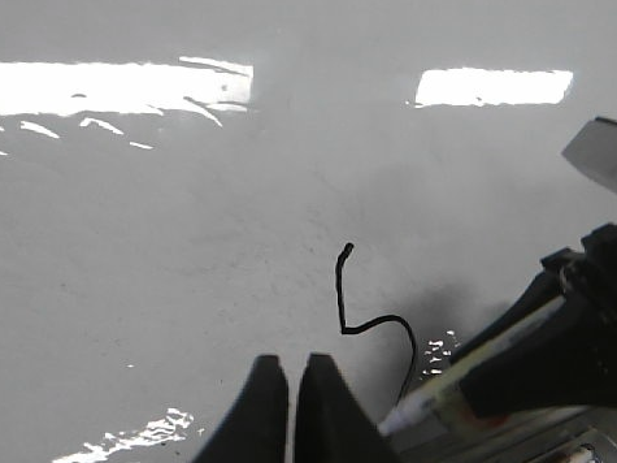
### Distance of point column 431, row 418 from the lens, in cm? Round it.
32

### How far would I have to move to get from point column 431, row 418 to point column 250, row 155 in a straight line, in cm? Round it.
16

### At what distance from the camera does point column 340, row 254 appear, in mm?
340

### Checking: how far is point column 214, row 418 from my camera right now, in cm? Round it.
29

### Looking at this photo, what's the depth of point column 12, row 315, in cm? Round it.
25

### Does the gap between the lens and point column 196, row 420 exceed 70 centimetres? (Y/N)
N

